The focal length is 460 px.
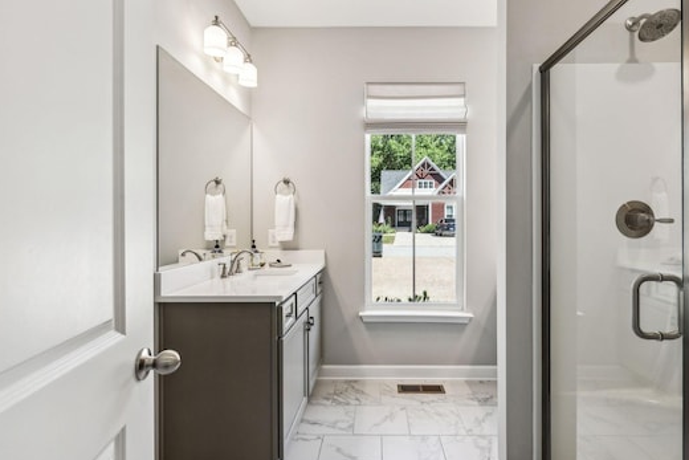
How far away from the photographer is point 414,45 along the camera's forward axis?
3.37 m

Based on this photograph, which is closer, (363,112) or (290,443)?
(290,443)

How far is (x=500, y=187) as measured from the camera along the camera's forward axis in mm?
1983

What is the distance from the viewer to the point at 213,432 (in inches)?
79.5

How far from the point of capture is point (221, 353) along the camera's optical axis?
202cm

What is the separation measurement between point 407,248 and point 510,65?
187cm

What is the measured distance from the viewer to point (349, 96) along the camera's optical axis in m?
3.42

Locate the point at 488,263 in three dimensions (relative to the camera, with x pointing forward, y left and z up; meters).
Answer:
(3.38, -1.09, -0.25)

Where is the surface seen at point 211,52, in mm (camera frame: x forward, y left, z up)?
(2512, 722, 971)

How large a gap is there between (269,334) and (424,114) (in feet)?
6.88

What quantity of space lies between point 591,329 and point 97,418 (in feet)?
4.77

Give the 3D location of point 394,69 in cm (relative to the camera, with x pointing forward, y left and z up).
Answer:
(339, -38, 121)

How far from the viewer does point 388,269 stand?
3.55 metres

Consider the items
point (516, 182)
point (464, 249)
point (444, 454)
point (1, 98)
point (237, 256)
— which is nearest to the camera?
point (1, 98)

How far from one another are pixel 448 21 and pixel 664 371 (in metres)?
2.84

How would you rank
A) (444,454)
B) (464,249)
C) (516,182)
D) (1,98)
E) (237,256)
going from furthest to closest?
(464,249) → (237,256) → (444,454) → (516,182) → (1,98)

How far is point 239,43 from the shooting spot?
3.09 meters

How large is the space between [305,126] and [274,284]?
150cm

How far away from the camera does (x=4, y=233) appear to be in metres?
0.54

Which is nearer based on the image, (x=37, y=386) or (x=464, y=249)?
(x=37, y=386)

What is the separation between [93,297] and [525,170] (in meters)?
1.67

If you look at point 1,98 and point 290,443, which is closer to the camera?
point 1,98

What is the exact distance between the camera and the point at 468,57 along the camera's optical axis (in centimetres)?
333
